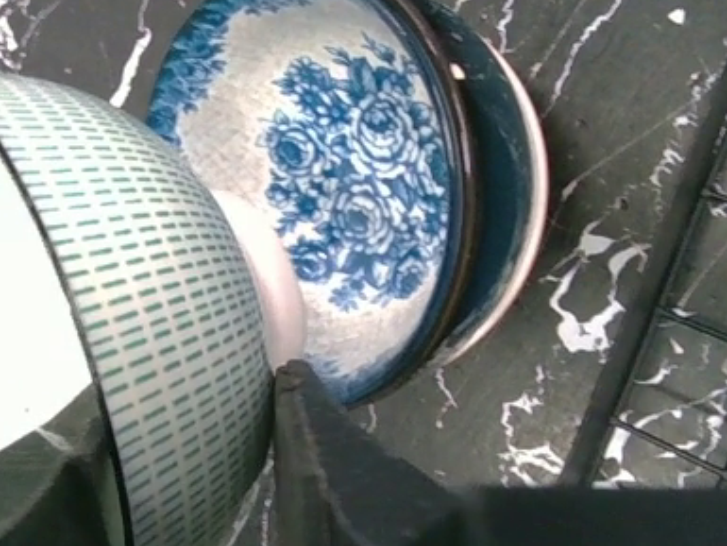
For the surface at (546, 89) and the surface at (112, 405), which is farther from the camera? Probably the surface at (546, 89).
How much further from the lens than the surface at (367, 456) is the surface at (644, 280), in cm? The surface at (644, 280) is 17.7 cm farther back.
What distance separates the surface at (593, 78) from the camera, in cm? Close to 27.9 cm.
